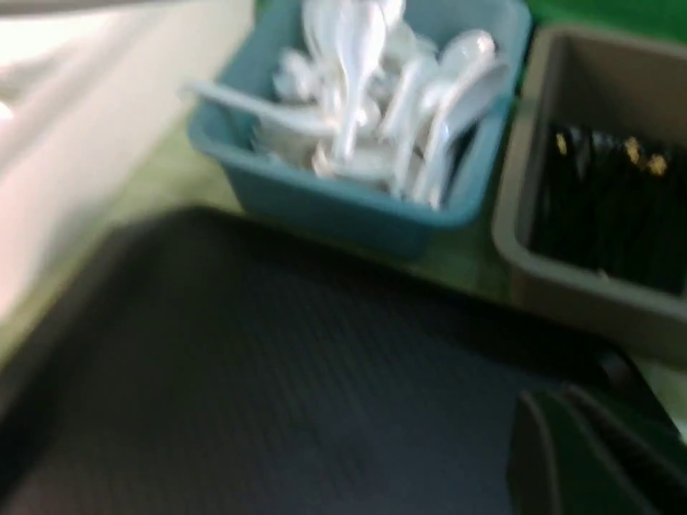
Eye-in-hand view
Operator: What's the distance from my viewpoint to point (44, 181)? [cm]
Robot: 46.6 centimeters
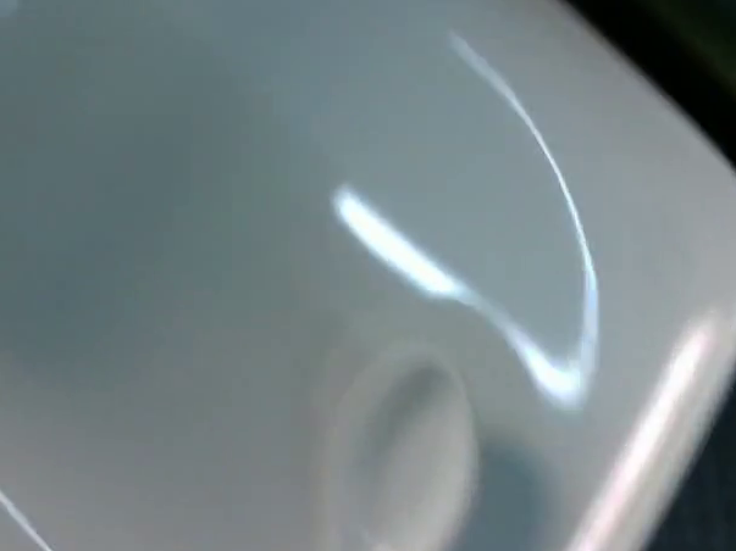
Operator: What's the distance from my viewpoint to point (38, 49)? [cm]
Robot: 33.1 centimeters
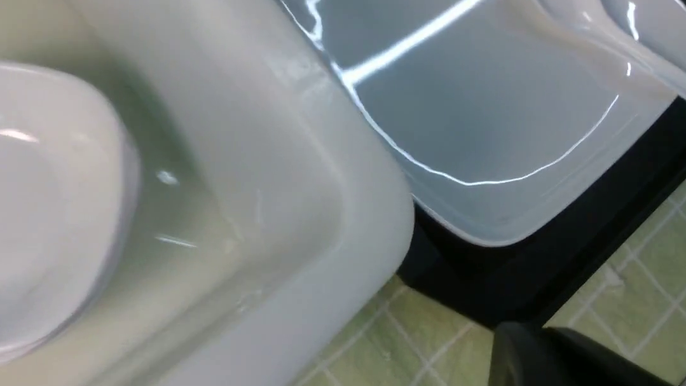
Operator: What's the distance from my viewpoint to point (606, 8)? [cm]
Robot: 38.0 centimeters
